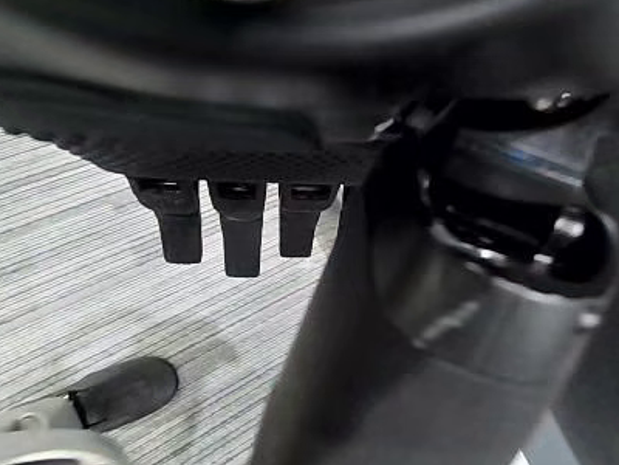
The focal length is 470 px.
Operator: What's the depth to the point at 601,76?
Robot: That's 5.5 centimetres.
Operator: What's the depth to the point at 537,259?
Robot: That's 6.2 centimetres.
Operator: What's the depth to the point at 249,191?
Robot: That's 12.8 centimetres.
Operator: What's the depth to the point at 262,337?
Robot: That's 65.3 centimetres.
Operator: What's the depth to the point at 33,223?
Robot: That's 58.9 centimetres.
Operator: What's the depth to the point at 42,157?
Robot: That's 61.3 centimetres.
